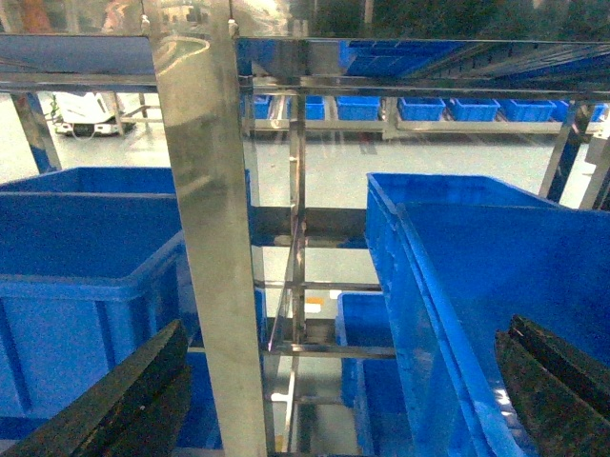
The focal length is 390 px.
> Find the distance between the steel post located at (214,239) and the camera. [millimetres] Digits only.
213
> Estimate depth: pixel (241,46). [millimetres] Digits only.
180
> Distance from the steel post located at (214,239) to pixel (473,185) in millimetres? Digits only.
925
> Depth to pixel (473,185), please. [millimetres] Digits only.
998
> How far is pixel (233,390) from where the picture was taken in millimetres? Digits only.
277
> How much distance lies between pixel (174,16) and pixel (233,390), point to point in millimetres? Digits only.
234
